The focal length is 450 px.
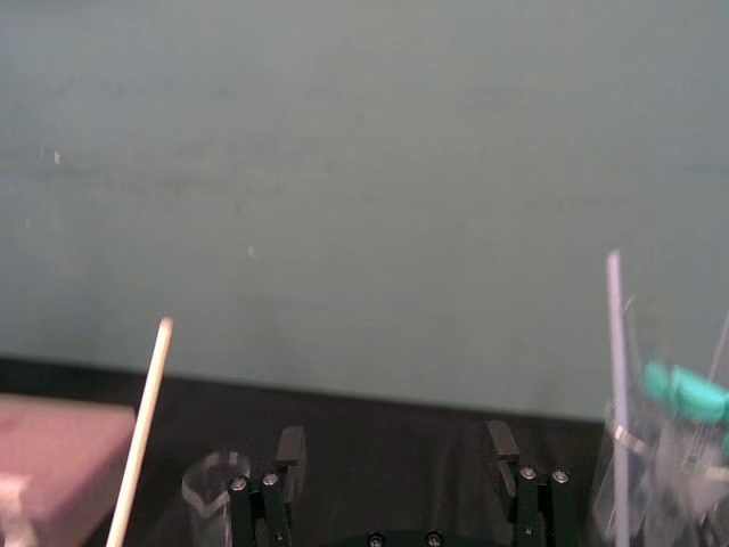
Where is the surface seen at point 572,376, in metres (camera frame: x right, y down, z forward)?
(0.319, 0.150, 0.700)

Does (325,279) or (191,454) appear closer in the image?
(191,454)

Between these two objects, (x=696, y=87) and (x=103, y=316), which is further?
(x=103, y=316)

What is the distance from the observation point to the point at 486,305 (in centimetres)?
68.5

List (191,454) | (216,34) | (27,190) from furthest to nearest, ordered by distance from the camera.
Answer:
(27,190)
(216,34)
(191,454)

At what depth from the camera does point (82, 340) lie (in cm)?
82.9

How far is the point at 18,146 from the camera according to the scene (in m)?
0.719

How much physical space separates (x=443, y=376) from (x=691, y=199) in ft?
1.416

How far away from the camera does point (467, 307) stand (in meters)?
0.690

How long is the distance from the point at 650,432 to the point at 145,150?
0.728 metres

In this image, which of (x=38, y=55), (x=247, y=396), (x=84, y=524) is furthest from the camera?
(x=38, y=55)

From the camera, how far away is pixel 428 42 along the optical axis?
1.925 ft

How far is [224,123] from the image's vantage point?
2.160 ft

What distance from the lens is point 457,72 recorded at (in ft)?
1.944

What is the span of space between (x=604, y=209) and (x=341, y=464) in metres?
0.499

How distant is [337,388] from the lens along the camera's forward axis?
30.43 inches

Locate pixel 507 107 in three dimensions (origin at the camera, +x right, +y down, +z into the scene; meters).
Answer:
(0.185, -0.231, 0.596)

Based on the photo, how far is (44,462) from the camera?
0.271 m

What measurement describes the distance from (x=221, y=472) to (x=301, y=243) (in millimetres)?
451

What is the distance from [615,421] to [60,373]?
51.5 centimetres

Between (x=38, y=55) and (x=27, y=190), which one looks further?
(x=27, y=190)

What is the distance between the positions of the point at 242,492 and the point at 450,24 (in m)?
0.608

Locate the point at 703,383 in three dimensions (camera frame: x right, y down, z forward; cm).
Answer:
(18.4, 5.7, 24.5)
